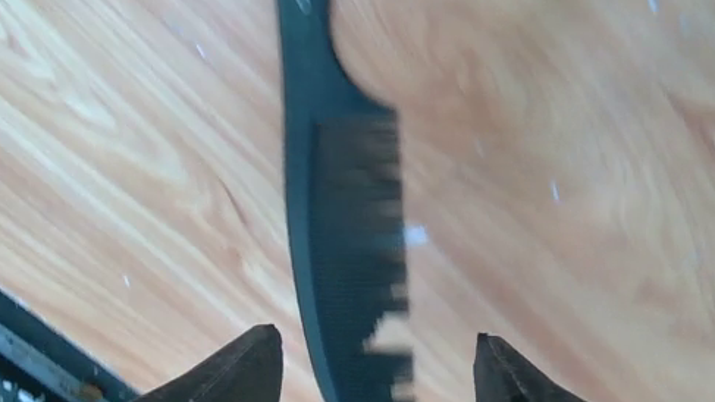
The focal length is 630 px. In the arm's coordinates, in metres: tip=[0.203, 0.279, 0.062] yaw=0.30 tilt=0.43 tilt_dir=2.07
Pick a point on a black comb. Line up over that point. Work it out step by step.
Black comb: at (344, 170)
Going straight down, the gripper lands at: (397, 251)
Offset right in the picture ≈ -0.015 m
Offset up in the picture ≈ 0.026 m
Picture right, in the arm's axes = (cos(yaw), sin(yaw)) = (cos(0.30), sin(0.30)) = (0.955, 0.296)
Picture up, in the arm's axes = (-sin(yaw), cos(yaw)) = (-0.296, 0.955)
Move = offset right × picture right + offset up × picture up = -0.015 × (0.955, 0.296) + 0.026 × (-0.296, 0.955) = (-0.022, 0.020) m
Goal = tip + move = (0.203, 0.279) + (-0.022, 0.020) = (0.181, 0.299) m
Distance to move = √((-0.022)² + 0.020²) = 0.030 m
Lined up before the move (within 0.02 m)? 0.030 ≥ 0.02, so no
